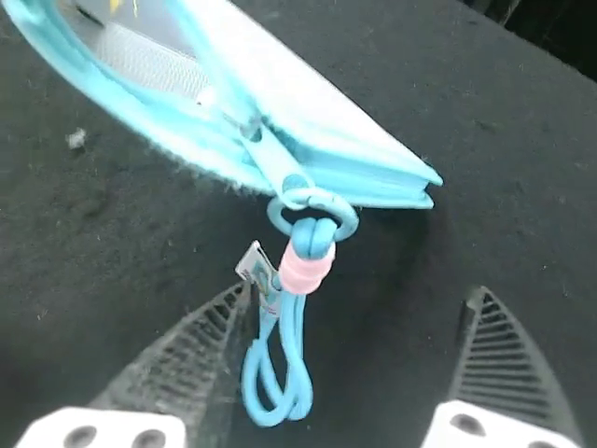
Depth to the surface at [554, 127], please. Answer in meters. Answer: Approx. 0.323 meters.
Between the surface at [356, 17] and the surface at [85, 415], which is nearer the lens? Answer: The surface at [85, 415].
please estimate depth for the surface at [417, 349]
Answer in meters. Answer: Approx. 0.233 meters.
How much distance separates the camera from the surface at [111, 277]? Answer in meters. Answer: Approx. 0.226 meters.
Work out how much farther the surface at [426, 57] lies from the camera than the surface at [312, 362] does. Answer in meters. Answer: Approx. 0.114 meters.
The surface at [426, 57] from the surface at [356, 17], distance? Answer in meters. Answer: Approx. 0.065 meters.
